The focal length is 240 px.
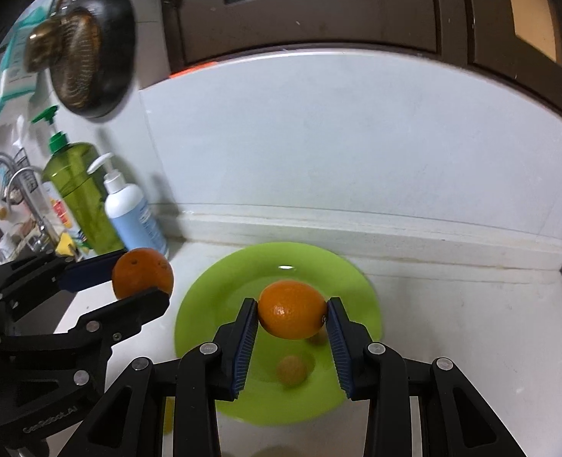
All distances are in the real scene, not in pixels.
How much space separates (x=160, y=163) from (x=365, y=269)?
0.319 meters

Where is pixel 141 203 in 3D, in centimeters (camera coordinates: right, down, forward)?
(-18.5, -3.5, 27.3)

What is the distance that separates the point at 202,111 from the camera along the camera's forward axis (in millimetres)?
238

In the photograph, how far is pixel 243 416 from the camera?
5.97 inches

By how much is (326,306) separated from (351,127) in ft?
0.596

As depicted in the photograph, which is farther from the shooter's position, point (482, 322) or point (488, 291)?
point (488, 291)

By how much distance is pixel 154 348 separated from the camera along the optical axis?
0.736ft

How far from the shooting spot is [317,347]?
8.21 inches

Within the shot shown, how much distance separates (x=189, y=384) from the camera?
0.184 ft

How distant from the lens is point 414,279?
0.260 metres

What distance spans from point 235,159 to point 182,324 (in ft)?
0.659

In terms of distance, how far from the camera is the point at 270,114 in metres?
0.227

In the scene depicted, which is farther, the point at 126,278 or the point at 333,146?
the point at 333,146

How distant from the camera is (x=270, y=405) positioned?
0.161 m

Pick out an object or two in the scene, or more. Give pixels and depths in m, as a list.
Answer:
- smaller orange (292,314): 0.104 m

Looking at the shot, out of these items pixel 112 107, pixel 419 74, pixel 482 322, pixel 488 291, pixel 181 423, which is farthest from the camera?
pixel 112 107

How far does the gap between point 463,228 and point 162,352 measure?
404mm

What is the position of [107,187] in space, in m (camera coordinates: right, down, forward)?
(-0.224, -0.056, 0.242)
